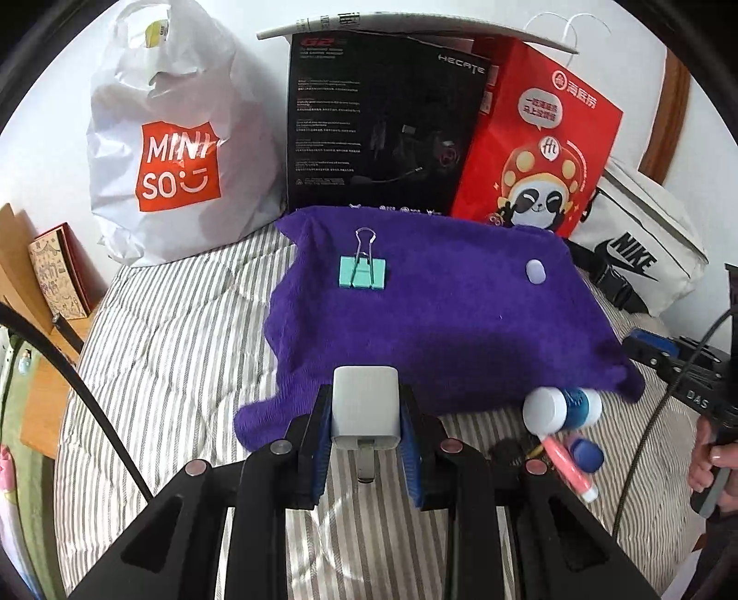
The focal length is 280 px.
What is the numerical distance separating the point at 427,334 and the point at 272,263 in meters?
0.171

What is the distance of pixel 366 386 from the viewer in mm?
104

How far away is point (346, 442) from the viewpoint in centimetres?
10.0

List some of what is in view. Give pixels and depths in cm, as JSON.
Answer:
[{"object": "striped bed", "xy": [175, 332], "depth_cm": 21.4}, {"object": "purple towel", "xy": [443, 323], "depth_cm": 24.4}]

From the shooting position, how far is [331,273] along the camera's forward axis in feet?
0.863

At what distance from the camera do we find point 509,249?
31.7cm

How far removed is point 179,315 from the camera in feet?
0.745

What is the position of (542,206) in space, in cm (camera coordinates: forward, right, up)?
(31.8, 25.1, 16.1)

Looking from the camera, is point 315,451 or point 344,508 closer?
point 315,451

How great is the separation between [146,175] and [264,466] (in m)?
0.259

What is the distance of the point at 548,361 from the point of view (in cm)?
22.9

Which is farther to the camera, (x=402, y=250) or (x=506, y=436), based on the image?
(x=402, y=250)

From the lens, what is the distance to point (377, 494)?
15.7 cm

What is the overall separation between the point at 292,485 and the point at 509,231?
35.3 centimetres

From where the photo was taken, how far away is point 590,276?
0.346 meters

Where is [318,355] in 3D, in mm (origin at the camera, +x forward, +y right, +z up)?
(196, -33, -24)

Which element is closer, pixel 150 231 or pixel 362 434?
pixel 362 434

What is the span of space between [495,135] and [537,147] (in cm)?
6.5
